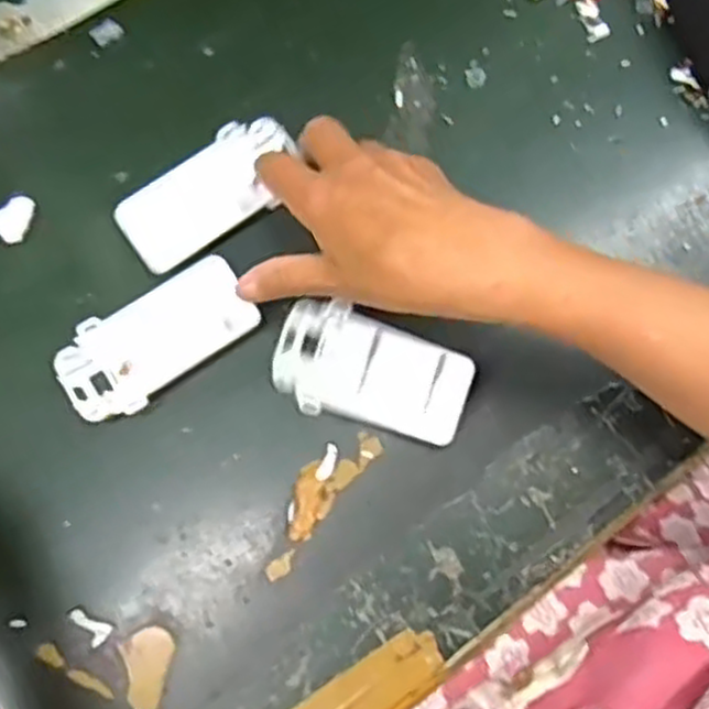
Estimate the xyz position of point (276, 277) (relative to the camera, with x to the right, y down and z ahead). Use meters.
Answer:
(-0.036, -0.036, 0.390)

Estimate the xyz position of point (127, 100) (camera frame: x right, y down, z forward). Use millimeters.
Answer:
(-126, -142, 465)

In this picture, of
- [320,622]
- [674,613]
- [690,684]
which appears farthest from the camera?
[320,622]

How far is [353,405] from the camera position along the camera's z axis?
1.353ft

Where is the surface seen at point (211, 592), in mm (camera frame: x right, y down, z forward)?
(-65, 109, 409)

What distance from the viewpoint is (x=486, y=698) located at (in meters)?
0.335

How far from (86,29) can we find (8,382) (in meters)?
0.199

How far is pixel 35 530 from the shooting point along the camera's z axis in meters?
0.420

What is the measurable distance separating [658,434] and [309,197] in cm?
21.4

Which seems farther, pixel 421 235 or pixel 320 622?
pixel 320 622

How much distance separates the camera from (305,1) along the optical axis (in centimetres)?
47.1

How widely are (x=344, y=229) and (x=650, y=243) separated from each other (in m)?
0.185

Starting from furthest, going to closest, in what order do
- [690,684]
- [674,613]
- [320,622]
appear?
[320,622]
[674,613]
[690,684]

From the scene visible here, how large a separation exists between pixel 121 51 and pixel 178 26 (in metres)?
0.035

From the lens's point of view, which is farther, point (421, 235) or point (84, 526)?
point (84, 526)

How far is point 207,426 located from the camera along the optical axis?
42.5 cm

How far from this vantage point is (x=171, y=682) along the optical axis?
40.0 centimetres

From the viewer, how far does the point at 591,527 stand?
41.0cm

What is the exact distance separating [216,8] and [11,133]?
132mm

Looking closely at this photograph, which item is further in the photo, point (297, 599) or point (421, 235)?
point (297, 599)

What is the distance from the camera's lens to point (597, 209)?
0.443 meters

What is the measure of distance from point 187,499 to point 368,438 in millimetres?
90

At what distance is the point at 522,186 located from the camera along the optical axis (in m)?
0.447
